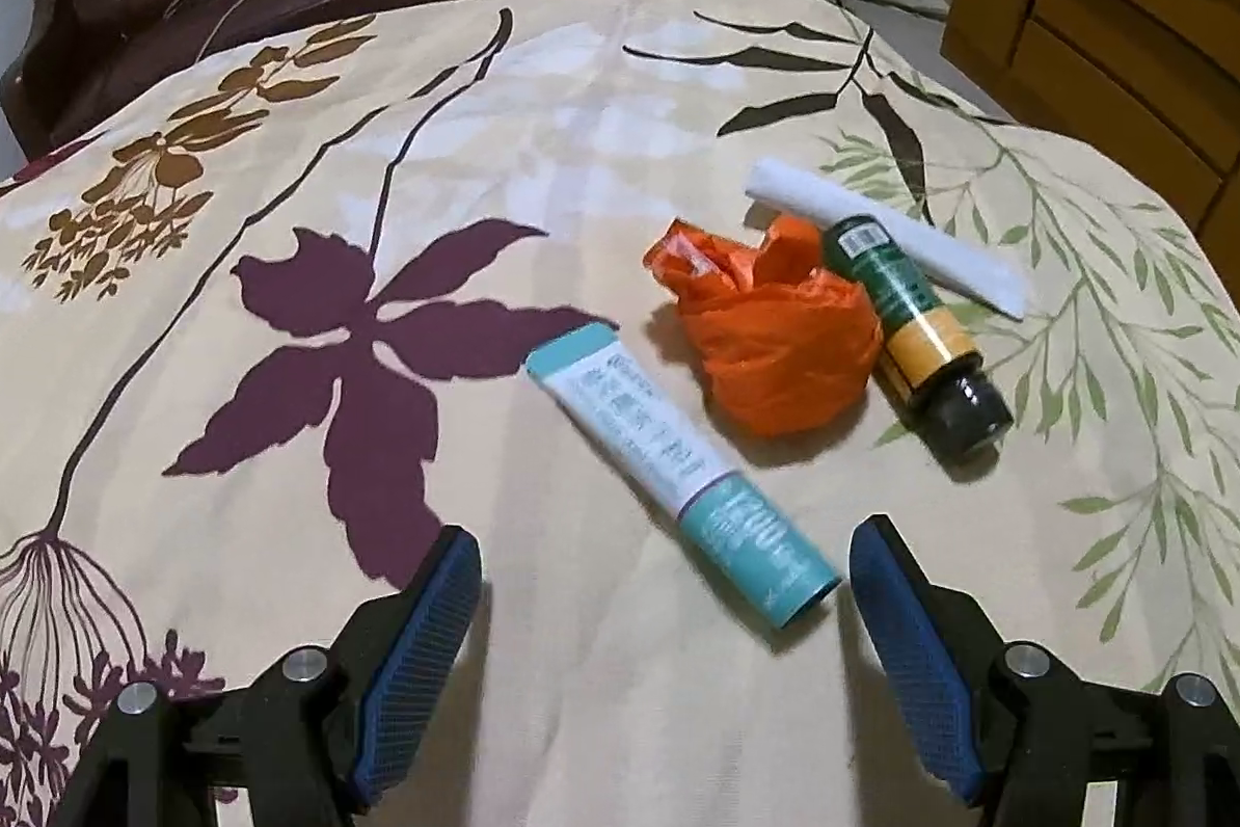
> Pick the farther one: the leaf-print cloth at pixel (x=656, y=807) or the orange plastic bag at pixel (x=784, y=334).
orange plastic bag
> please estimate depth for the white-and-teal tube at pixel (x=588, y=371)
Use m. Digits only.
0.151
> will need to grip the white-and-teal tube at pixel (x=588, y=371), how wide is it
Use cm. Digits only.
1.7
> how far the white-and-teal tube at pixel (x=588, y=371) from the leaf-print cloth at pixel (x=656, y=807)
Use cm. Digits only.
9.8
